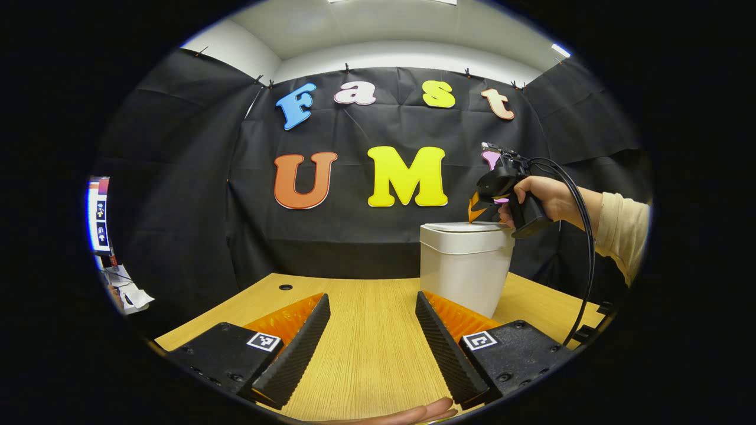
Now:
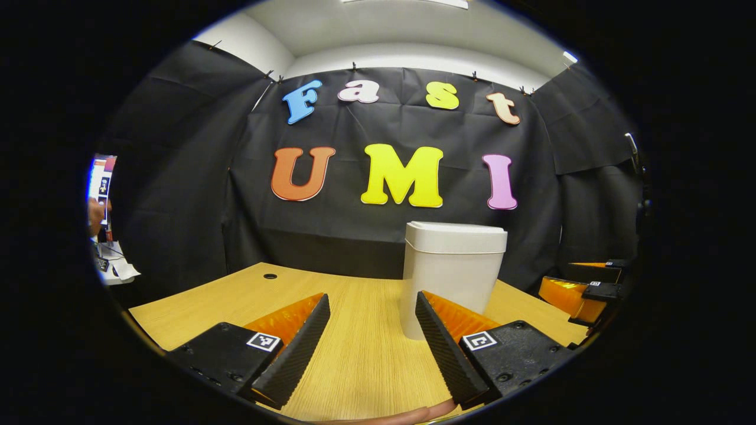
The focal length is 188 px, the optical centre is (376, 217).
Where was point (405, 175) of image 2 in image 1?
[410, 176]
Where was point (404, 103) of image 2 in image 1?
[401, 103]
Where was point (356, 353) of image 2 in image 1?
[393, 354]
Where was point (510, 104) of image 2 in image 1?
[504, 99]
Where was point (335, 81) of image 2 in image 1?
[329, 84]
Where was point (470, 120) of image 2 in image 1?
[467, 118]
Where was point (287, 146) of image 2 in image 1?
[287, 153]
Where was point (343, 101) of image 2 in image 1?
[340, 104]
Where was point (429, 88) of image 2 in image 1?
[424, 87]
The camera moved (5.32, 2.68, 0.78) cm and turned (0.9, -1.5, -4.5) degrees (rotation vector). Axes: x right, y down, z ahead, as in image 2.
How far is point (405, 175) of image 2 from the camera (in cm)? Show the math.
Match in image 1: (410, 176)
Lens distortion: small
Corrected for the turn = (410, 176) rotated by (-0.9, 1.5, 4.5) degrees = (418, 182)
Disparity in x = 418 − 405 = 13 px
Pixels from centre = 418 − 376 = 42 px
Depth = (focal length × move right − pixels from centre × move ahead) / disparity = (188 × 5.32 − 42 × 0.78) / 13 = (1000.16 − 32.76) / 13 = 967.4 / 13 = 74.4 cm
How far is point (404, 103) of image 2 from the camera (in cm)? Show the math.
Match in image 1: (401, 103)
Lens distortion: too large to triangulate
Depth ≈ 74.4 cm
